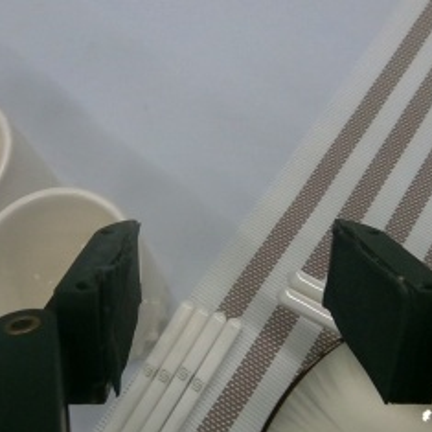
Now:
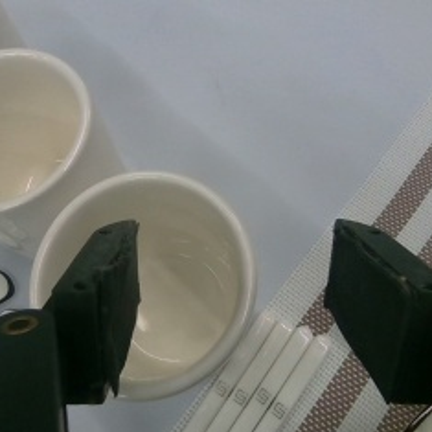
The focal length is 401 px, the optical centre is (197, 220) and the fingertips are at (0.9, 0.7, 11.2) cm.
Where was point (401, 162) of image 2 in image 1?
[309, 158]
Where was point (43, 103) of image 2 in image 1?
out of view
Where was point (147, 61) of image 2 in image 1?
[82, 87]
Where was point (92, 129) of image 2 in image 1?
[14, 154]
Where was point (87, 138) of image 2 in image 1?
[9, 162]
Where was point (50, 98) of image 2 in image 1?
out of view
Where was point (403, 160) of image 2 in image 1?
[310, 157]
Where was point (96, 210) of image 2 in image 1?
[19, 222]
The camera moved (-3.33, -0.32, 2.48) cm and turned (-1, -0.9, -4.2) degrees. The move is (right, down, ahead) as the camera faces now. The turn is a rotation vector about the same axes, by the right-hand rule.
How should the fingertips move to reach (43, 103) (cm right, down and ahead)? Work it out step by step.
Same point in image 1: out of view, so can't triangulate
Depth by eye ≈ 15.5 cm
Right of the camera = (x - centre x) * depth / focal length = (43 - 197) * 15.5 / 401 = -6.0 cm
Down from the camera = (y - centre y) * depth / focal length = (103 - 220) * 15.5 / 401 = -4.5 cm
Offset = (right, down, depth) - fingertips = (-6.0, -4.5, 15.5) - (0.9, 0.7, 11.2) = (-6.9, -5.2, 4.3) cm
Between the fingers? no
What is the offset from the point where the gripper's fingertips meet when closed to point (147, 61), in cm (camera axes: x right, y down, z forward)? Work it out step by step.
Same point in image 1: (82, 87)
Lens distortion: small
With the camera's turn undone = (82, 87) rotated by (1, 0.9, 4.2) degrees = (98, 72)
Disparity in x = 98 - 147 = -49 px
Pixels from centre = 98 - 197 = -99 px
Depth = (focal length * move right - pixels from centre * move ahead) / disparity = (401 * (-3.33) - (-99) * 2.48) / (-49) = (-1335.33 - (-245.52)) / (-49) = -1089.81 / (-49) = 22.2 cm
Right of the camera = (x - centre x) * depth / focal length = (147 - 197) * 22.2 / 401 = -2.8 cm
Down from the camera = (y - centre y) * depth / focal length = (61 - 220) * 22.2 / 401 = -8.8 cm
Offset = (right, down, depth) - fingertips = (-2.8, -8.8, 22.2) - (0.9, 0.7, 11.2) = (-3.7, -9.5, 11.0) cm
Between the fingers? no
